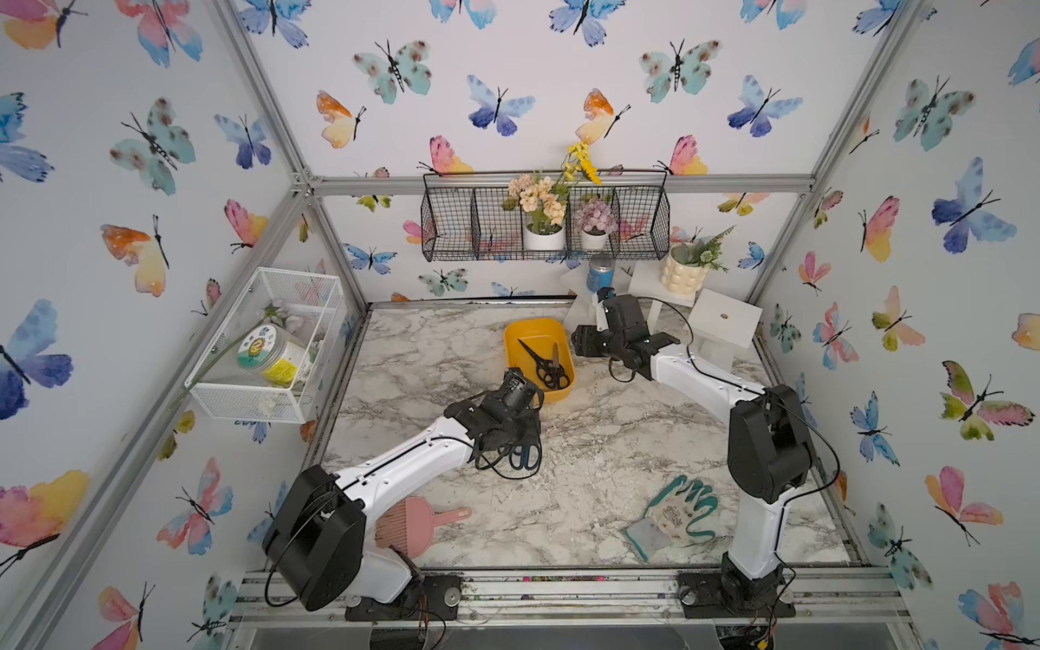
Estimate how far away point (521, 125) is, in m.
0.88
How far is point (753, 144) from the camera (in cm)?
89.8
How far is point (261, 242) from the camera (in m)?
0.81
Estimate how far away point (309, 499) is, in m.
0.43
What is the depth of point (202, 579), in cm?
69.4
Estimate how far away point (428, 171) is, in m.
0.95
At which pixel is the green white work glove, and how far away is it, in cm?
(667, 520), 82.8 cm
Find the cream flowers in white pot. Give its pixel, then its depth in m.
(543, 203), 0.823 m
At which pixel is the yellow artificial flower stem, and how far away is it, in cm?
(579, 160), 83.3 cm
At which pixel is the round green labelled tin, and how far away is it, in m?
(267, 349), 0.645 m
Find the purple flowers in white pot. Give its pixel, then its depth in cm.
(595, 220), 90.0 cm
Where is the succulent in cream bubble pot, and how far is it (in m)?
(686, 266), 0.878 m
